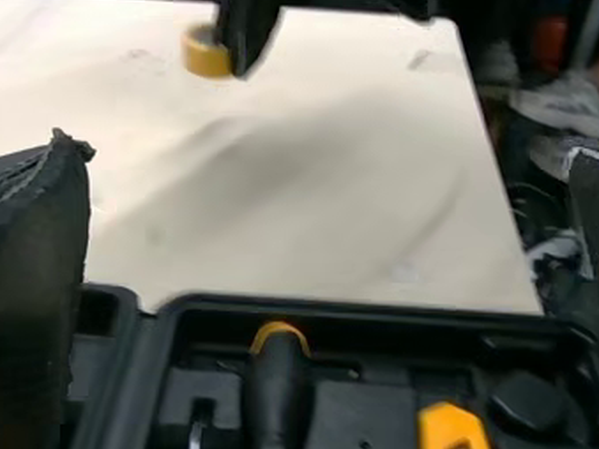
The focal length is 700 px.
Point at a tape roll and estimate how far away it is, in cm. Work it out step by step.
Location: (205, 57)
Edge pixels: (182, 51), (227, 51)
Size in the image = 227 - 182 = 45 px
Real size ≈ 2.8 cm
Depth = focal length · real size / size in the image = 700 · 2.8 / 45 = 43.6 cm
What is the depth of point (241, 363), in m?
0.296
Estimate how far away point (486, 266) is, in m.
0.385
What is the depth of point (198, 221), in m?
0.404
